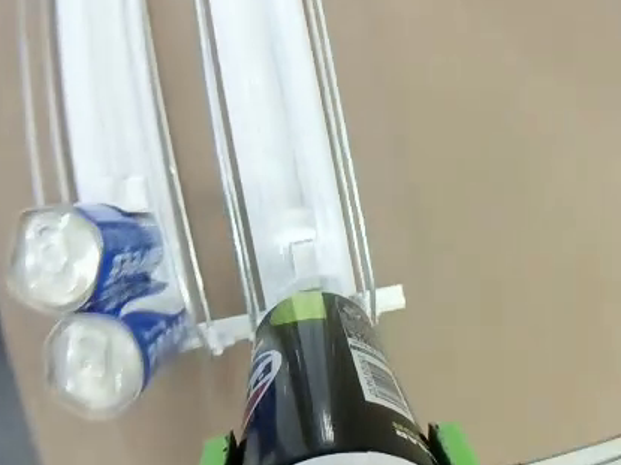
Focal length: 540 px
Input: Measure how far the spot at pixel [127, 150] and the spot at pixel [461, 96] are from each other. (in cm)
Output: 24.5 centimeters
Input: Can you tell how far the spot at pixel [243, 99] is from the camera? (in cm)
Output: 37.2 centimeters
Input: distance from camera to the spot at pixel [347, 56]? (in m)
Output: 0.381 meters
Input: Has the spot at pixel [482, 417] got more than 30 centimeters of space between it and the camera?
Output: Yep
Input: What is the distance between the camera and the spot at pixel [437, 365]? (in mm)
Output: 390 millimeters
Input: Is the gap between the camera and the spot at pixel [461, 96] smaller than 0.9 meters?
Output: Yep
